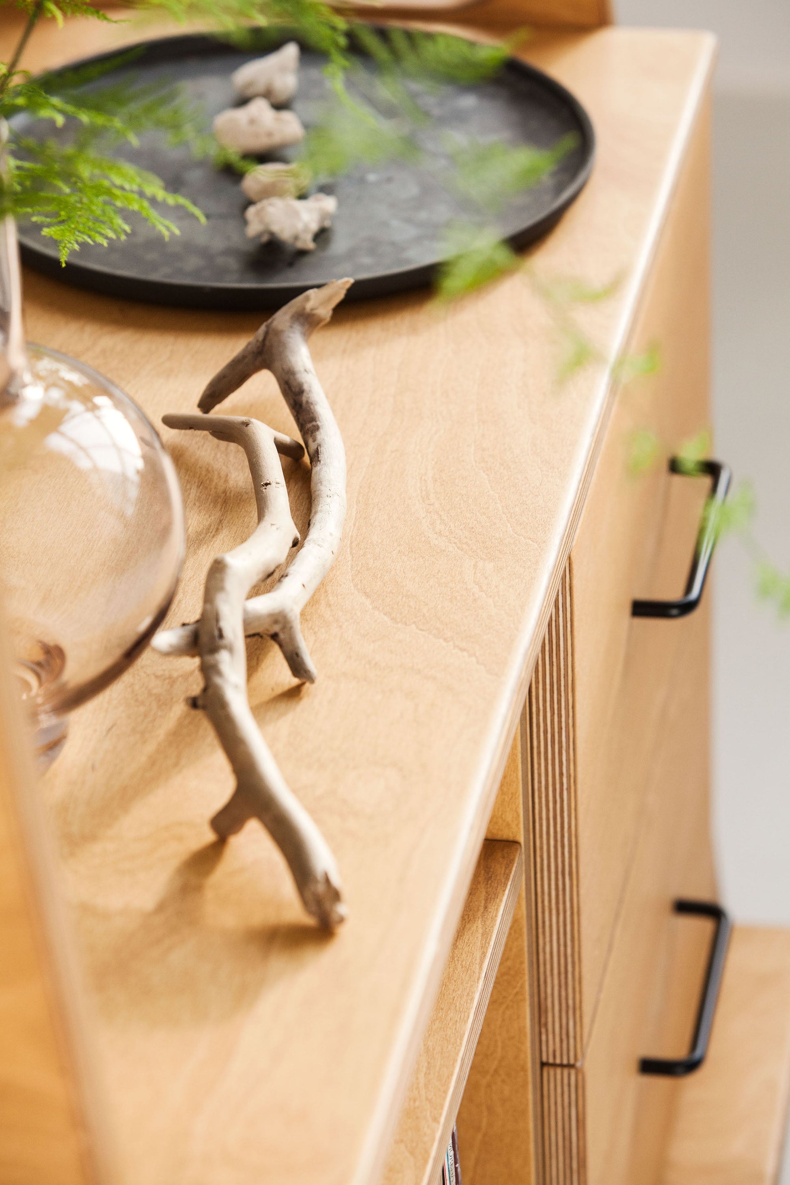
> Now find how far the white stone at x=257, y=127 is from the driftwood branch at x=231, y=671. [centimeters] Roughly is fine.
~43 centimeters
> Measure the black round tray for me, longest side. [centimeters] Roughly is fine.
~31 centimeters
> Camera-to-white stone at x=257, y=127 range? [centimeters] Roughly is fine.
~104 centimeters
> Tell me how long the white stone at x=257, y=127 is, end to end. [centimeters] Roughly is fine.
~5 centimeters
